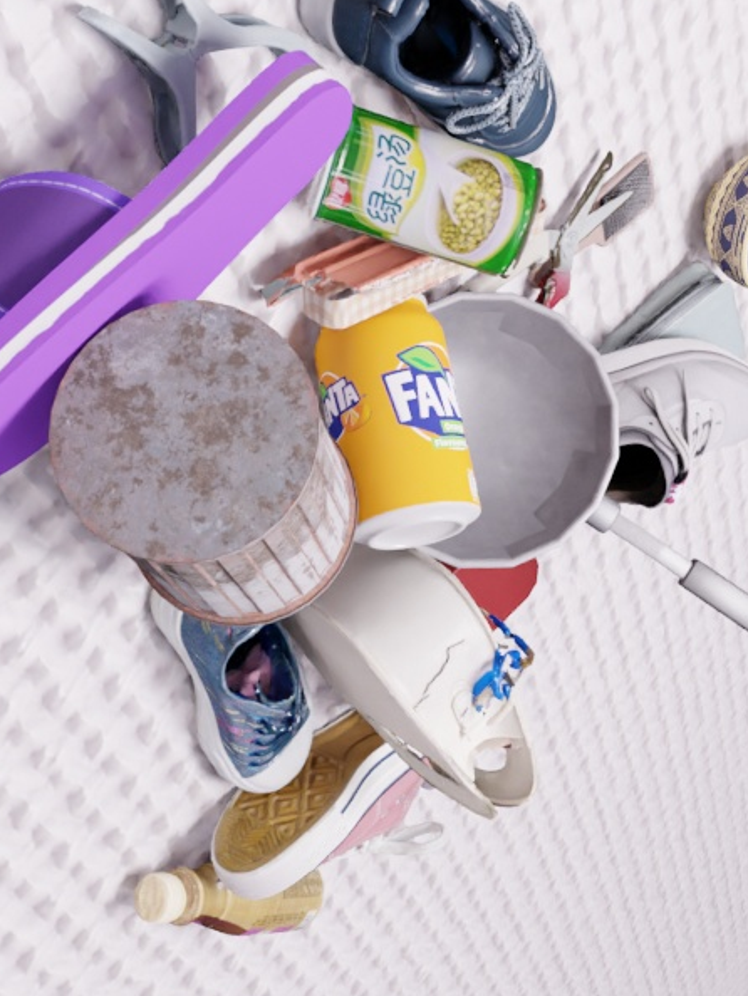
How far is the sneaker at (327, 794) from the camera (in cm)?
111.8
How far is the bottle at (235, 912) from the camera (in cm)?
109.5
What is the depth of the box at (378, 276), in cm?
91.0
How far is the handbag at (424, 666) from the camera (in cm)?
98.3
